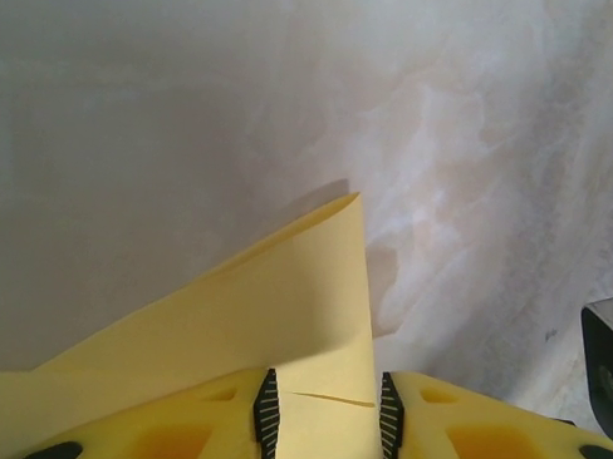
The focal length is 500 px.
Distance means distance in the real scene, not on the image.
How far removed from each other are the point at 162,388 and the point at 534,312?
0.167m

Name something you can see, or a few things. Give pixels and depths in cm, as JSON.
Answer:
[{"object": "paper", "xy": [271, 299], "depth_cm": 9.0}]

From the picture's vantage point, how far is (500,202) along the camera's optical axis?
14.5 centimetres

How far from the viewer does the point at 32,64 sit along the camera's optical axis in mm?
53

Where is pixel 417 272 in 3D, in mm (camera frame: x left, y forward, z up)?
(-28, 123, -11)

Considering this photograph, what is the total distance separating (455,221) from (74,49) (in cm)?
10.0

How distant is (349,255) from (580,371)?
263mm

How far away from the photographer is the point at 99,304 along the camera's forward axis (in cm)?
6.8

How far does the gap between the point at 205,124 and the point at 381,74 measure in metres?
0.039

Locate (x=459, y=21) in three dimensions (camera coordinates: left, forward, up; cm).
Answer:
(-3.3, 10.4, 4.5)

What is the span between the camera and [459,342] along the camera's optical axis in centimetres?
15.5

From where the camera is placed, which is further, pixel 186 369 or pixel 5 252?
pixel 186 369

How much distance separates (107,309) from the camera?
6.9 centimetres

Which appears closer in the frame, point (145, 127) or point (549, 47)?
point (145, 127)

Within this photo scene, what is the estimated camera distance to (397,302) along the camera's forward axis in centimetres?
12.1

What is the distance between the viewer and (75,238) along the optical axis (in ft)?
0.206

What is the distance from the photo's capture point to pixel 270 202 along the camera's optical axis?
0.083m

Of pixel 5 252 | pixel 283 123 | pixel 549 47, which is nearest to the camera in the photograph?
pixel 5 252
